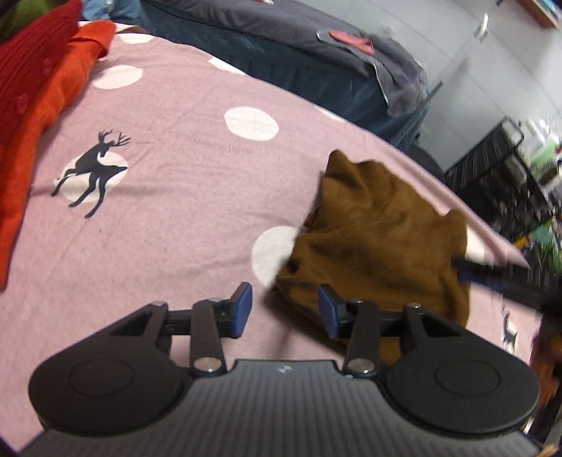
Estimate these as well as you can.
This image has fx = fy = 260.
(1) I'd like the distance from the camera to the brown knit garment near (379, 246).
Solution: approximately 24.5 centimeters
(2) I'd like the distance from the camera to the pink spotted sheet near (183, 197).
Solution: approximately 20.8 centimeters
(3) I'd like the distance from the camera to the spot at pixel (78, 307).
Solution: approximately 12.9 centimeters
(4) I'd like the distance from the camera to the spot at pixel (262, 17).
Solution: approximately 61.4 centimeters
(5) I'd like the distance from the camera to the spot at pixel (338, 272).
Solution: approximately 22.3 centimeters
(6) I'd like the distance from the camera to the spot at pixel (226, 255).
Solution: approximately 19.9 centimeters
